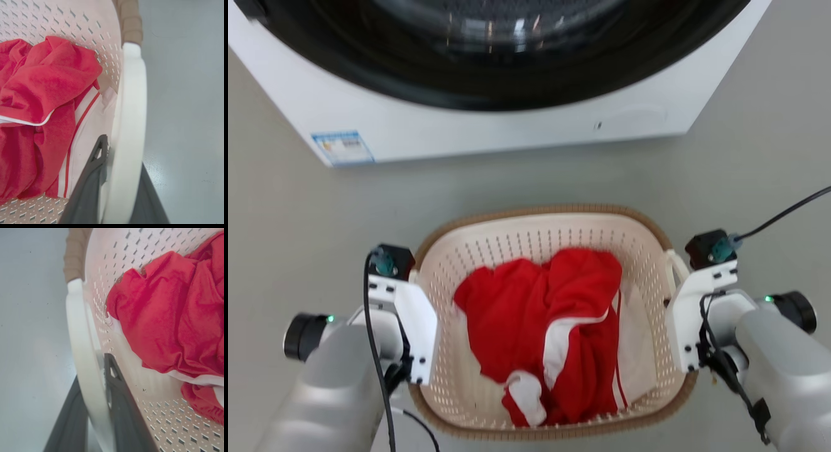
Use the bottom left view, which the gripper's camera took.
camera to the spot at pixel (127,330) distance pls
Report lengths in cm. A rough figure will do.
Approx. 21 cm.
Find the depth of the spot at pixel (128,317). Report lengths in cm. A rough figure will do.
Approx. 21 cm.
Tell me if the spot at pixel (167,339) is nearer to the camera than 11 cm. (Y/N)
N.
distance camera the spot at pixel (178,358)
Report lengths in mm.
Approx. 203 mm.
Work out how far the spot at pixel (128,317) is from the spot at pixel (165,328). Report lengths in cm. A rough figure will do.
Approx. 5 cm.
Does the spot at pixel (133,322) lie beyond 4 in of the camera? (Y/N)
Y.
